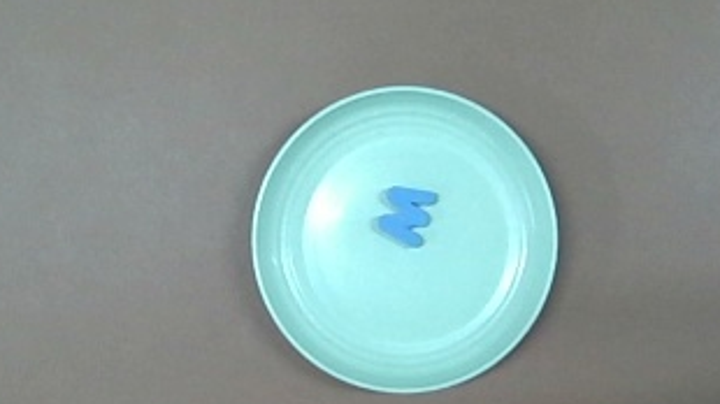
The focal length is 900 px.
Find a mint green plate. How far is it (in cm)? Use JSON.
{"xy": [402, 235], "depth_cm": 60.4}
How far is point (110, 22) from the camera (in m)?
0.597
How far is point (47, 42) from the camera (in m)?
0.599
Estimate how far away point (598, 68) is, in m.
0.597
